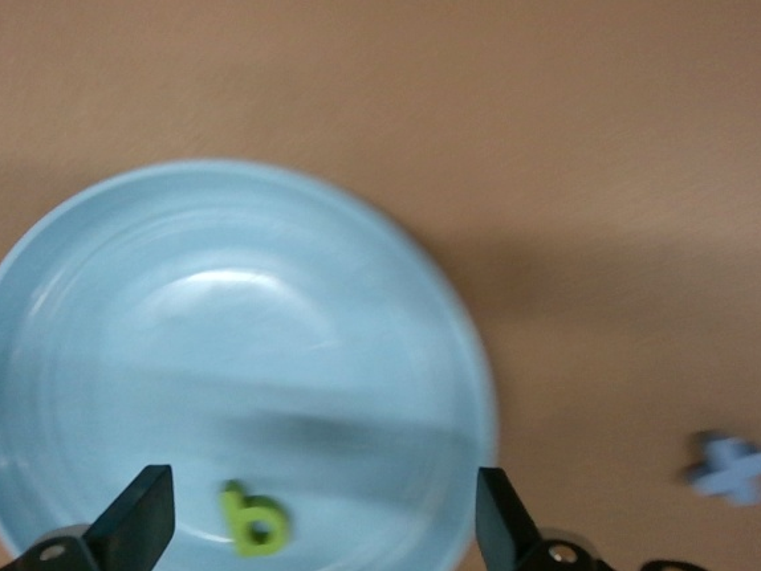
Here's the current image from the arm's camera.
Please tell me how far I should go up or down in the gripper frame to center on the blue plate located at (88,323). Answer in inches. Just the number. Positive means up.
2.0
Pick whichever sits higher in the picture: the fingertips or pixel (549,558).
the fingertips
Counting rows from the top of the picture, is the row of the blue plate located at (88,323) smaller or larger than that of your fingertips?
smaller
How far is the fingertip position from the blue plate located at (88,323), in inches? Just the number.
4.7
